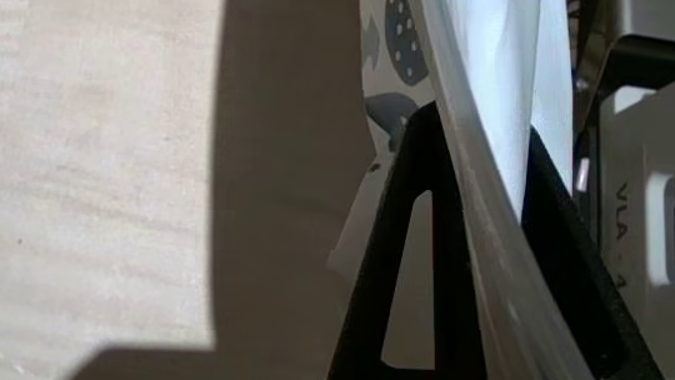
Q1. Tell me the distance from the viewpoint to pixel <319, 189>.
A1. 29.5 cm.

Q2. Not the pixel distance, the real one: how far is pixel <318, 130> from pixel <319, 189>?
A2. 2.2 cm.

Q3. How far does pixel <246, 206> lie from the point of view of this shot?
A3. 28.7 cm.

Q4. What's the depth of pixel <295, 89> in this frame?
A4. 30.1 cm.

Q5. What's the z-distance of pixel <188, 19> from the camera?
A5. 29.6 cm.

